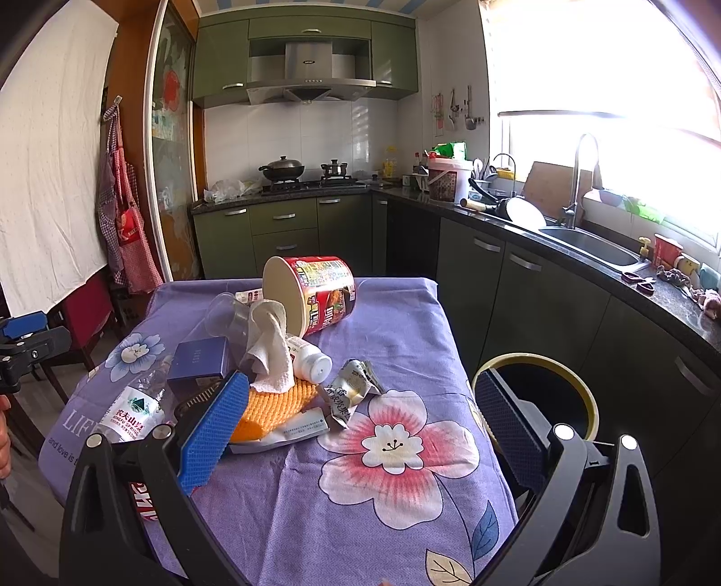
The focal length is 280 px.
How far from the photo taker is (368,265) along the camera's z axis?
2.108 m

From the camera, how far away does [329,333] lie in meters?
0.439

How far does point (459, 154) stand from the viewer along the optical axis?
1144mm

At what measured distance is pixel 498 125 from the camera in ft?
4.283

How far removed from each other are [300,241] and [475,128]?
1.423m

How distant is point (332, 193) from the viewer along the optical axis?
5.942 feet

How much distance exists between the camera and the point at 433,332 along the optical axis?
43.2 centimetres

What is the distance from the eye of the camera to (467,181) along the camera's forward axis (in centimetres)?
115.7

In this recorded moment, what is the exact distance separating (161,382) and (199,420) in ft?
0.888

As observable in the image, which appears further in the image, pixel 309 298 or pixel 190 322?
pixel 190 322

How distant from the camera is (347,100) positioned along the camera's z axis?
1962mm

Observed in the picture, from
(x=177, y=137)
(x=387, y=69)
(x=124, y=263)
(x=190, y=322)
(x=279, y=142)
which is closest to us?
(x=190, y=322)

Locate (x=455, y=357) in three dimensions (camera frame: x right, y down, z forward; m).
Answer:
(0.143, 0.088, 0.384)

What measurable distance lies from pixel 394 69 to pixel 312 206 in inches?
52.38

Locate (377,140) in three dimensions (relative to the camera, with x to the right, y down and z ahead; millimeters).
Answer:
(178, -1399, 2199)

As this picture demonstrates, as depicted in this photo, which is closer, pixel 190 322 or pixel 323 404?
pixel 323 404

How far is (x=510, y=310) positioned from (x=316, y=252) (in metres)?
1.432

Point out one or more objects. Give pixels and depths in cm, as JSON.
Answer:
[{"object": "orange knitted cloth", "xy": [280, 401], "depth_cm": 25.2}, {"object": "green cabinets", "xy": [531, 298], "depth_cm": 72.0}, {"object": "white pill bottle", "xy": [310, 359], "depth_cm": 32.1}, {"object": "crinkled silver wrapper", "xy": [351, 392], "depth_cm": 28.6}]
